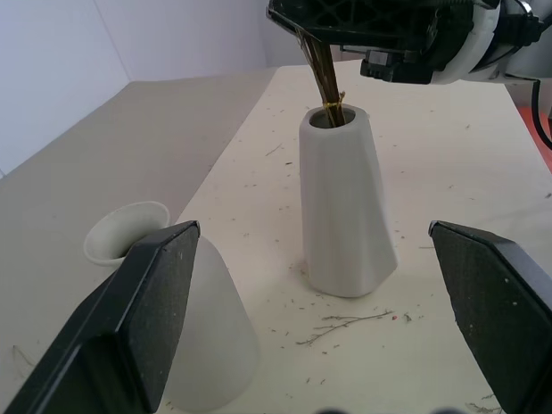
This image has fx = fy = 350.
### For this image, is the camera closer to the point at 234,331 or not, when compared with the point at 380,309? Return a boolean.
true

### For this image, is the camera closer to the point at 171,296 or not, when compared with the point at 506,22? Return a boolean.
true

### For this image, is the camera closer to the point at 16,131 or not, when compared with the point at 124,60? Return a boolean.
true

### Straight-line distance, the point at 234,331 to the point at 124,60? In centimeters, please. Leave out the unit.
82.9

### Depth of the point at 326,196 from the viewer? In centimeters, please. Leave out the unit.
22.4

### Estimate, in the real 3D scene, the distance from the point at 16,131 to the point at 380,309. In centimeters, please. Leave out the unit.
66.0

